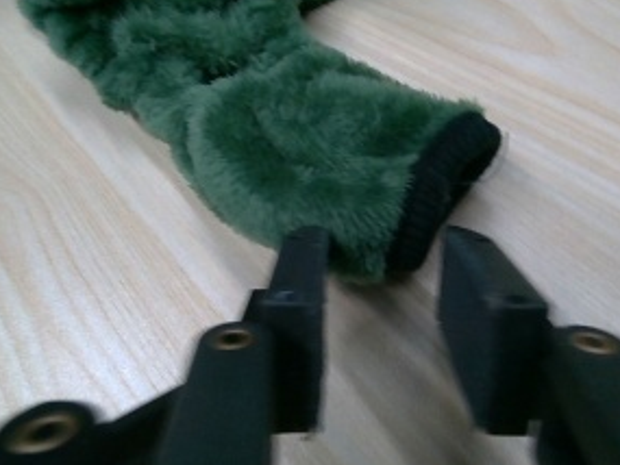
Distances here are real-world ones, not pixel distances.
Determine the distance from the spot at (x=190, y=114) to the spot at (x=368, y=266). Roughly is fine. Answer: 0.07 m
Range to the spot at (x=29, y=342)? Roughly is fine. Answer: 0.13 m
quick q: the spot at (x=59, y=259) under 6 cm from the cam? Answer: no
